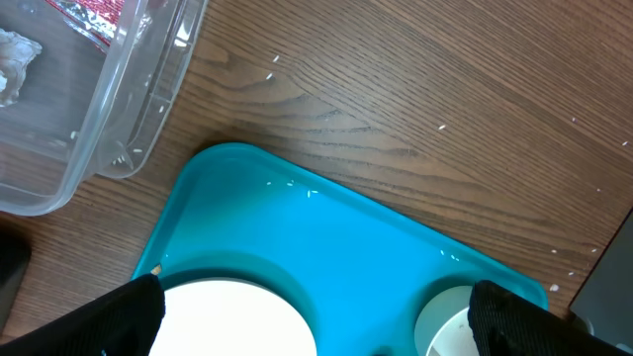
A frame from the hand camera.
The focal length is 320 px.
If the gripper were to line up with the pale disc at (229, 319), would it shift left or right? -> left
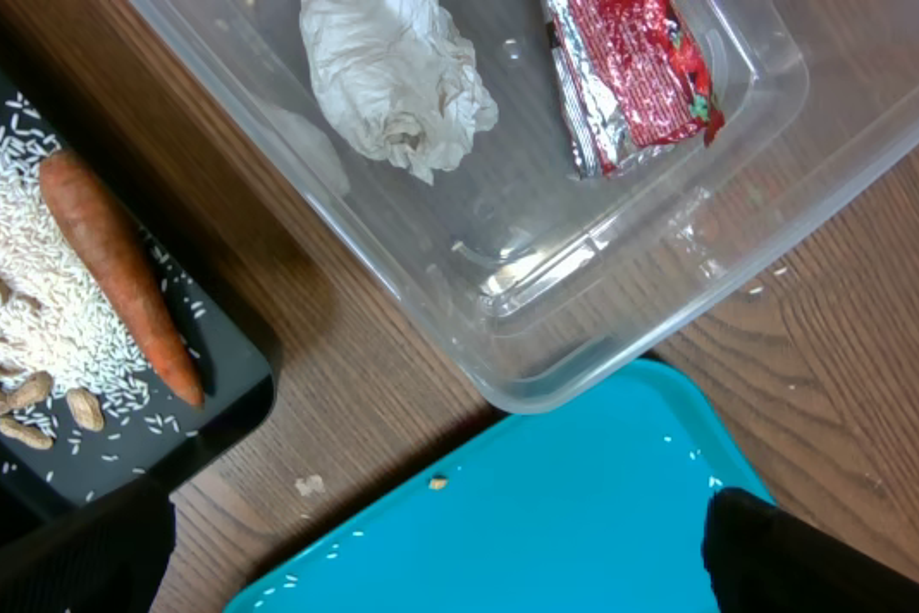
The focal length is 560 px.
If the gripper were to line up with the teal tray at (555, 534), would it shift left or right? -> right
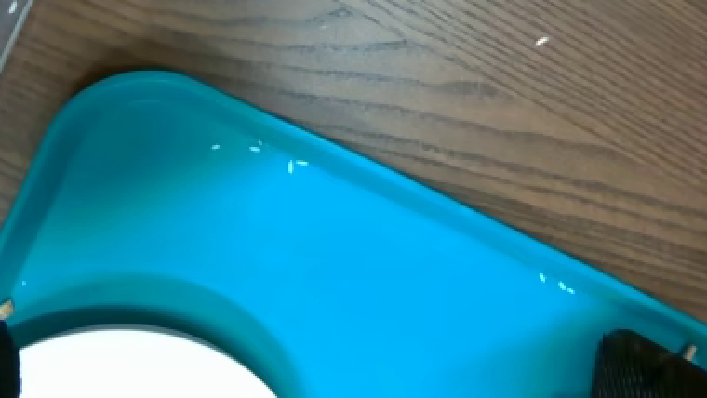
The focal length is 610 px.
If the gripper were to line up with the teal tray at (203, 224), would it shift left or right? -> left
